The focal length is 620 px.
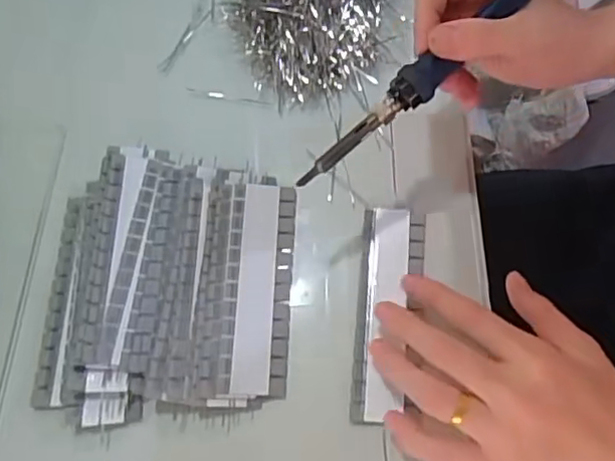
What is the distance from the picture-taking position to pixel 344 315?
386mm

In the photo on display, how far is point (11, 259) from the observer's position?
1.359ft

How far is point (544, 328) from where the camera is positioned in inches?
14.15

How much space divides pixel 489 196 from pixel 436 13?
316 millimetres

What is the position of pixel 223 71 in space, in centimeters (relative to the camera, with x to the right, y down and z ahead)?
(-6.0, -11.7, 44.7)

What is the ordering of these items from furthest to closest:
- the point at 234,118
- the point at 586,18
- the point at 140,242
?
the point at 234,118 > the point at 140,242 > the point at 586,18

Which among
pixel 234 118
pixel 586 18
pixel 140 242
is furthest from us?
pixel 234 118

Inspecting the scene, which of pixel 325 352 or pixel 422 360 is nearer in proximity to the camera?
pixel 422 360

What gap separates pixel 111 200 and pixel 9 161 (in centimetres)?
9.3

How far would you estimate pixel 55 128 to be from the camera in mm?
433

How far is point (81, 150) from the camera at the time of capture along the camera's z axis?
42.6 cm

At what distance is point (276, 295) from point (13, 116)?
8.88 inches

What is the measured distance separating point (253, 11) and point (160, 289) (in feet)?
0.686

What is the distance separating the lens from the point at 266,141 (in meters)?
0.422

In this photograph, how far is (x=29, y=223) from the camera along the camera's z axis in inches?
16.58

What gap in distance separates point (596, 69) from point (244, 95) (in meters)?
0.236

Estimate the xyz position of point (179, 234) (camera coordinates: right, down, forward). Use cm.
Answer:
(-7.8, 0.0, 39.6)

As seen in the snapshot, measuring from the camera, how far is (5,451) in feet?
1.240

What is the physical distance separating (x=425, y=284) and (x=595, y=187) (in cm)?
31.0

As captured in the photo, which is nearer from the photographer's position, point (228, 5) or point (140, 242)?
point (140, 242)

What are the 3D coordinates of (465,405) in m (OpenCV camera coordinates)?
(0.080, 0.085, 0.322)

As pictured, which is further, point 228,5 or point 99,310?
point 228,5

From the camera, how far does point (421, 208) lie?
1.325 feet
